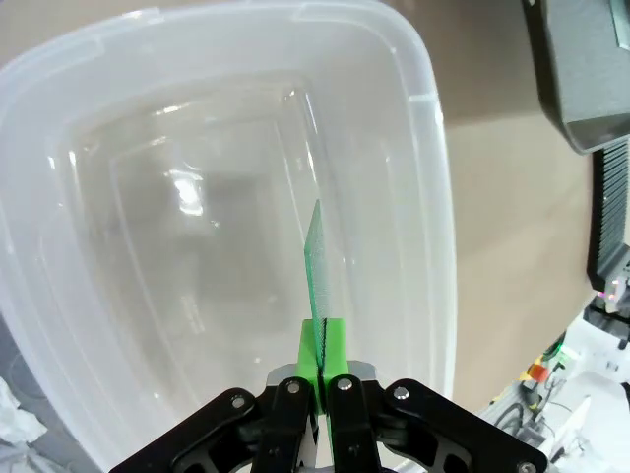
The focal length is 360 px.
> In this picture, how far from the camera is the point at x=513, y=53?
31.8 cm
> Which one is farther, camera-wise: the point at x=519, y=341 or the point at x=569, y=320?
The point at x=569, y=320
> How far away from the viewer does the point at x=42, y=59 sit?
8.6 cm
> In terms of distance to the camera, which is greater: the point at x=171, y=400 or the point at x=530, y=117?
The point at x=530, y=117
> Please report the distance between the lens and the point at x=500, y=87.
31.8 cm
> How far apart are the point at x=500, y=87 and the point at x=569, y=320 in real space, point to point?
47.7 cm
